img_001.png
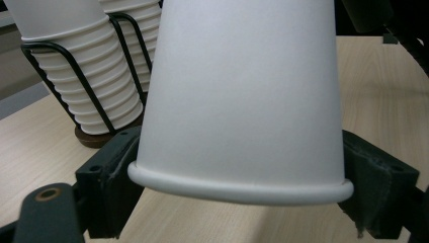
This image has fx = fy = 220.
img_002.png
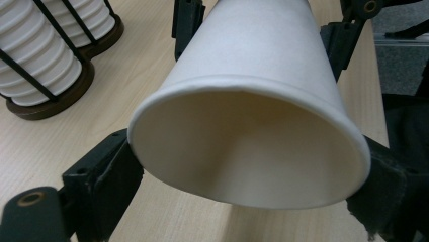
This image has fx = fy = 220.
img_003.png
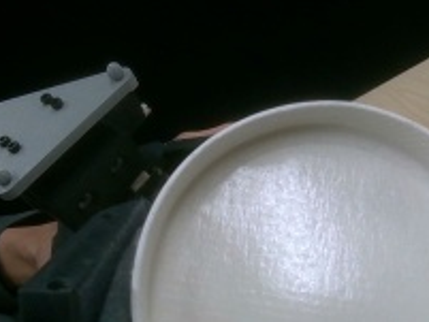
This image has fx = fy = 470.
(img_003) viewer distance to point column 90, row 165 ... 19 cm
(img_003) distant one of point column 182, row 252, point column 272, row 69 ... point column 272, row 69
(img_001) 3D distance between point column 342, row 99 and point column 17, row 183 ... 40 cm
